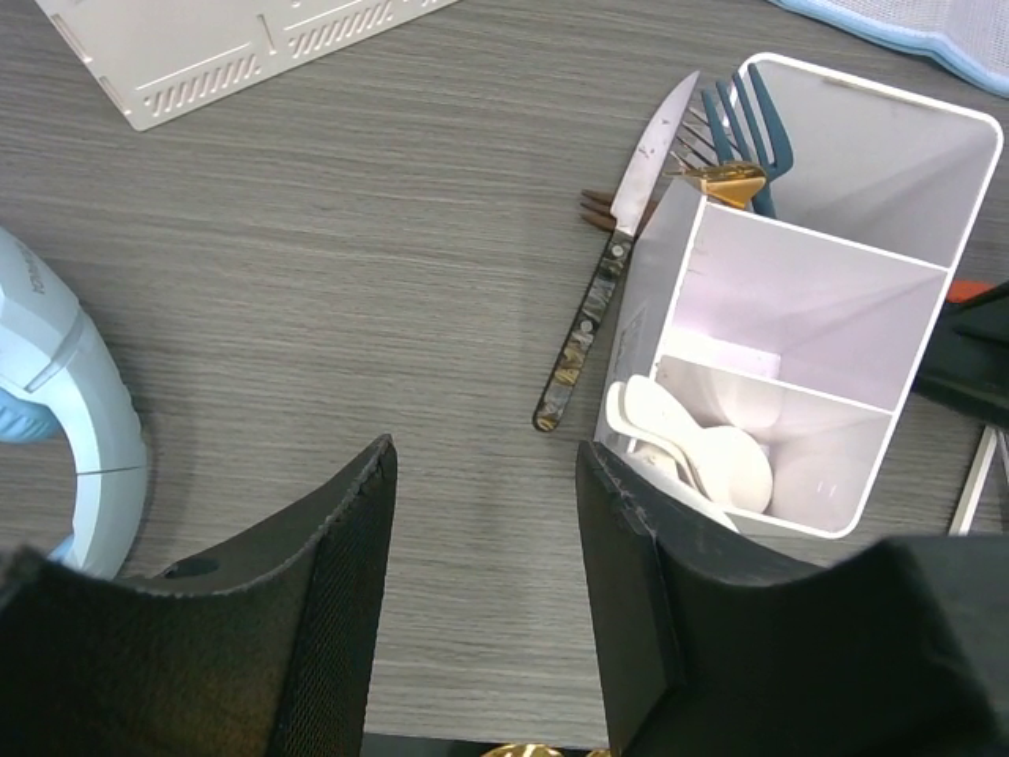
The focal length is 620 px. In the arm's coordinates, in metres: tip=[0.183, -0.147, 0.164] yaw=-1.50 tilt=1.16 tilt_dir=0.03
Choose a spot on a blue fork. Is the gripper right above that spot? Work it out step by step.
Blue fork: at (779, 161)
Where the gripper would land: (461, 507)
Offset right in the picture ≈ 0.096 m
Offset up in the picture ≈ 0.102 m
Picture right, in the arm's axes = (cos(yaw), sin(yaw)) = (cos(-1.50), sin(-1.50)) = (0.071, -0.997)
Picture up, in the arm's axes = (-sin(yaw), cos(yaw)) = (0.997, 0.071)
Move = offset right × picture right + offset up × picture up = 0.096 × (0.071, -0.997) + 0.102 × (0.997, 0.071) = (0.109, -0.088) m
Goal = tip + move = (0.183, -0.147) + (0.109, -0.088) = (0.292, -0.235) m
Length of the move = √(0.109² + (-0.088)²) = 0.140 m
Lined up (within 0.02 m)? 0.140 ≥ 0.02, so no
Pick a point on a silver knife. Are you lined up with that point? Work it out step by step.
Silver knife: at (632, 196)
Where the gripper would land: (461, 507)
Offset right in the picture ≈ 0.090 m
Offset up in the picture ≈ 0.167 m
Picture right, in the arm's axes = (cos(yaw), sin(yaw)) = (cos(-1.50), sin(-1.50)) = (0.071, -0.997)
Picture up, in the arm's axes = (-sin(yaw), cos(yaw)) = (0.997, 0.071)
Move = offset right × picture right + offset up × picture up = 0.090 × (0.071, -0.997) + 0.167 × (0.997, 0.071) = (0.173, -0.078) m
Goal = tip + move = (0.183, -0.147) + (0.173, -0.078) = (0.356, -0.225) m
Length of the move = √(0.173² + (-0.078)²) = 0.190 m
Lined up (within 0.02 m)? 0.190 ≥ 0.02, so no
